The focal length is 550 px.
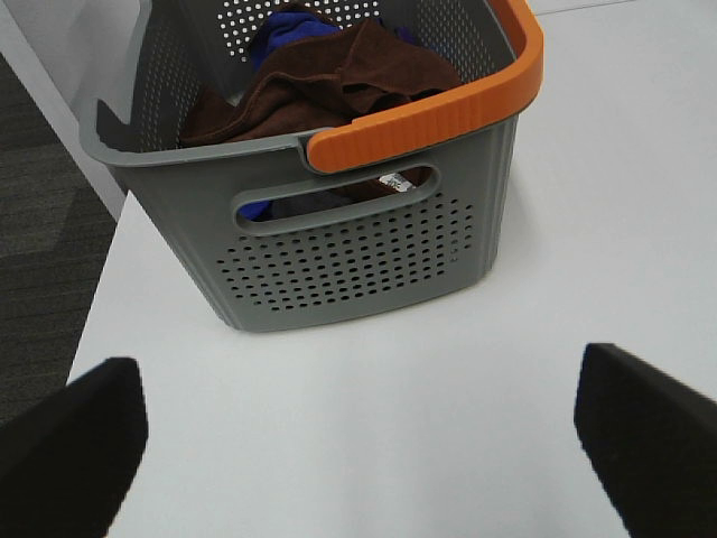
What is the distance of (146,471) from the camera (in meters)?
0.371

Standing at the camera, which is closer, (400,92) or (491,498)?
(491,498)

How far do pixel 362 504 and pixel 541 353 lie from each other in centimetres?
15.8

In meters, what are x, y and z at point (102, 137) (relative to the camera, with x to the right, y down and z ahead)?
(-0.141, -0.059, 0.309)

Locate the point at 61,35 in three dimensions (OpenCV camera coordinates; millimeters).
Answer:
(-275, -195, 520)

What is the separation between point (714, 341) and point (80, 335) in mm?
1322

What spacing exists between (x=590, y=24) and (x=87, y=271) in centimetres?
130.6

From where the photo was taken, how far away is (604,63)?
1.957 ft

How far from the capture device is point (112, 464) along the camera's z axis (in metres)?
0.106

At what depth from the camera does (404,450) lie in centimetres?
35.6

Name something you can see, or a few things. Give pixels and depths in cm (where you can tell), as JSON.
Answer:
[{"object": "towel", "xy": [336, 84], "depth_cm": 44.3}, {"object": "white tag", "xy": [393, 181]}, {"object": "blue cloth", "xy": [282, 35], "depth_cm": 57.9}]

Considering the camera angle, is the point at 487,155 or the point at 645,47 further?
the point at 645,47

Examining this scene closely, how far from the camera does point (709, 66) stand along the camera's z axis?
22.35 inches

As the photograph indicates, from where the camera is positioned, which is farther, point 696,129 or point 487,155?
point 696,129

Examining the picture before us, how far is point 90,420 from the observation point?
9.7 centimetres

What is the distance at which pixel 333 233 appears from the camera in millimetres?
340

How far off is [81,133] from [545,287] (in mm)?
330

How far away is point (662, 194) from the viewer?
46.6cm
